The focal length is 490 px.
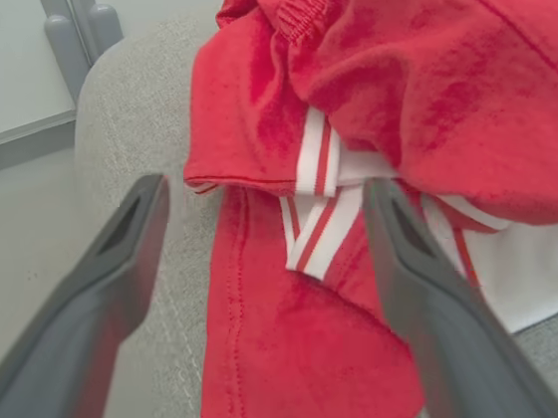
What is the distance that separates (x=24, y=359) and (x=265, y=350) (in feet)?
0.42

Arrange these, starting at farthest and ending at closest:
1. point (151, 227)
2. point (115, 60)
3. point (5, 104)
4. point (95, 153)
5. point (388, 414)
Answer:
point (5, 104), point (115, 60), point (95, 153), point (388, 414), point (151, 227)

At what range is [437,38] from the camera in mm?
138

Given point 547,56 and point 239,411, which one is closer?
point 547,56

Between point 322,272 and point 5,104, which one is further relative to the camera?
point 5,104

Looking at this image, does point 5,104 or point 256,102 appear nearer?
point 256,102

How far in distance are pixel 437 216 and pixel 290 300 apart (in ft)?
0.21

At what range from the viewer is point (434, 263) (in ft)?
0.28

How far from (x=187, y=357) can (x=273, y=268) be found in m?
0.05

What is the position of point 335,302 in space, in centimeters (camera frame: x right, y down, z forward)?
(2.1, 3.4, 18.8)

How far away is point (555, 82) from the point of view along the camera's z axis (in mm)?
124

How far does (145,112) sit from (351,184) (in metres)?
0.17

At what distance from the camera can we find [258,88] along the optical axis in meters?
0.21

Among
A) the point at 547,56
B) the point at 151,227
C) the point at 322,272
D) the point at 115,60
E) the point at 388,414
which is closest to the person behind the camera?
the point at 151,227

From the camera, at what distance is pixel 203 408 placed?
0.613 ft

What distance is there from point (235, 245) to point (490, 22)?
13.5cm

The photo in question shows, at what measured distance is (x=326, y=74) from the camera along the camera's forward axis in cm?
17.8

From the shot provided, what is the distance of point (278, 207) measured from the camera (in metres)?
0.21

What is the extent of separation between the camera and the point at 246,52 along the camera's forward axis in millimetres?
221

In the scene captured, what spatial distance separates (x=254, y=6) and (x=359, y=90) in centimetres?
11.3

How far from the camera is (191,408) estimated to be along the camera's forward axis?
0.20 metres

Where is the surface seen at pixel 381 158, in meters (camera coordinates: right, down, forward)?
(0.040, -0.020, 0.193)

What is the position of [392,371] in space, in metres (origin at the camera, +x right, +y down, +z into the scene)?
(0.036, 0.052, 0.168)
